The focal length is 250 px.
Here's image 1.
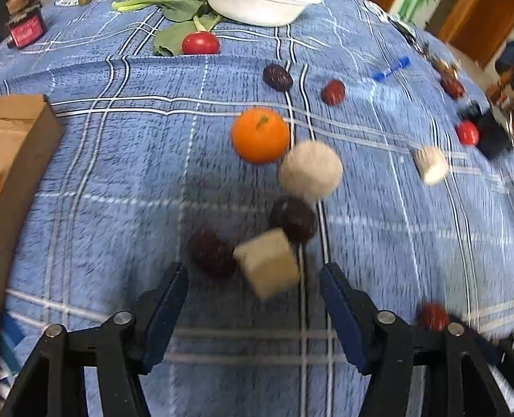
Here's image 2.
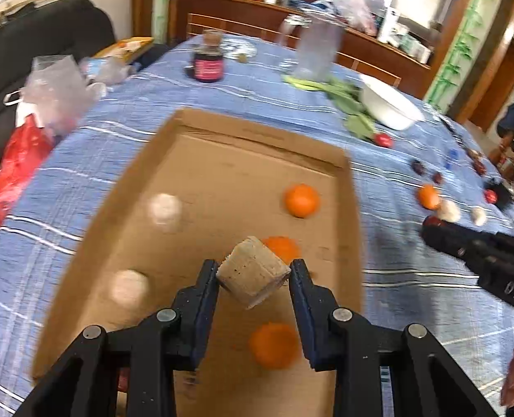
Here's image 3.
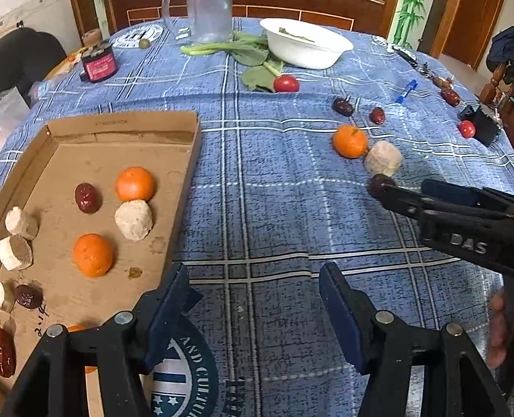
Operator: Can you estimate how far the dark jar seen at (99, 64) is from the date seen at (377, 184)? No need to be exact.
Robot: Approximately 43 cm
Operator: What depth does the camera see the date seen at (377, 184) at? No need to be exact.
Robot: Approximately 21 cm
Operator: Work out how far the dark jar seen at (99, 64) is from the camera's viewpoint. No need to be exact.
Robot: Approximately 30 cm
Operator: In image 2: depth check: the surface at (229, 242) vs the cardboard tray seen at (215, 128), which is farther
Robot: The cardboard tray seen at (215, 128)
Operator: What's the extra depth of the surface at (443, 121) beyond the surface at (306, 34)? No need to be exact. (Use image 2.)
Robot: Approximately 16 cm
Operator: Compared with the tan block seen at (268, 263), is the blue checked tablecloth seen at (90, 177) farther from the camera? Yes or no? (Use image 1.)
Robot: Yes
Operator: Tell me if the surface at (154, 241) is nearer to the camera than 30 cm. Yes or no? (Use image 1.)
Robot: Yes
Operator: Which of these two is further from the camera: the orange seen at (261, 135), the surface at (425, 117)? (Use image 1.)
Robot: The surface at (425, 117)
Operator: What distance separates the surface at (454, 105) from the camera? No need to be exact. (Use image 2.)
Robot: Approximately 88 cm
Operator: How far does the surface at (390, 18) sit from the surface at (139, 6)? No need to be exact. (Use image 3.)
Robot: Approximately 103 cm
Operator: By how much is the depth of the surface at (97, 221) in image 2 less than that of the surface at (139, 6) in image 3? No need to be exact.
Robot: 58 cm
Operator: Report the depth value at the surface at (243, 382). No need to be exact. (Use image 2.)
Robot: Approximately 15 cm
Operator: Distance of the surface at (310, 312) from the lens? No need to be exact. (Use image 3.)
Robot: Approximately 16 cm
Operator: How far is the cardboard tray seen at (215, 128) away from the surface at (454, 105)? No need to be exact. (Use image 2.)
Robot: Approximately 125 cm
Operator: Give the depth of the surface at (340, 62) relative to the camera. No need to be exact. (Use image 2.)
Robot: Approximately 85 cm
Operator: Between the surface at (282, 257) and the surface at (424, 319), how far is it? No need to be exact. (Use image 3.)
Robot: Approximately 13 cm
